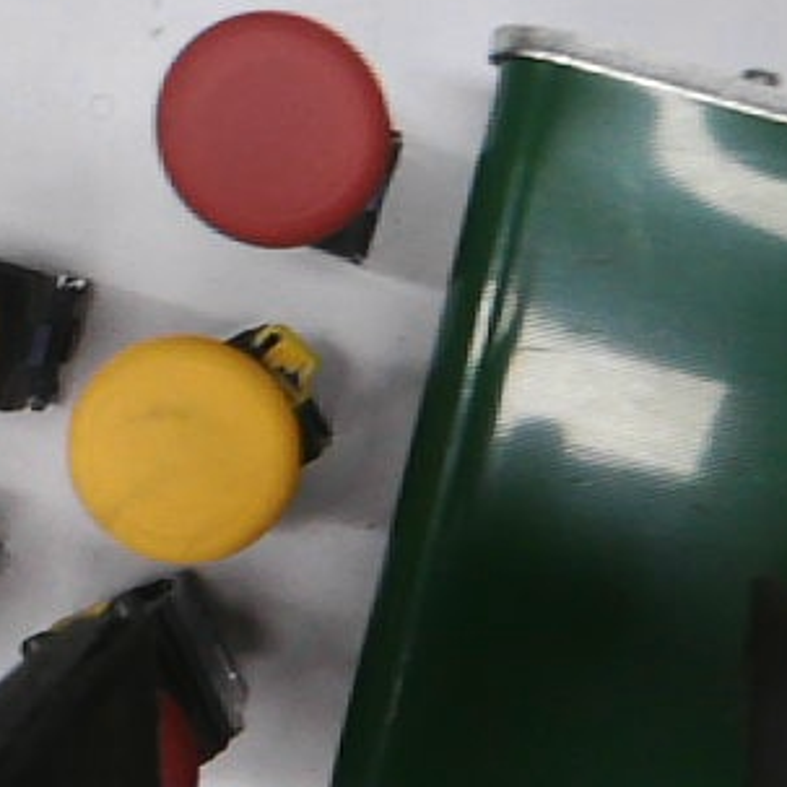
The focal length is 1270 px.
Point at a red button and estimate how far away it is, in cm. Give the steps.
Position in the image: (271, 105)
Edges: (159, 129), (390, 129)
Apparent span = 390 - 159 = 231 px
Real span: about 3.7 cm
Depth = focal length * real span / apparent span = 1270 * 3.7 / 231 = 20.3 cm
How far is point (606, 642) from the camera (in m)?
0.218
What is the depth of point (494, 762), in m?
0.218
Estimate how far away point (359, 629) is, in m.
0.287
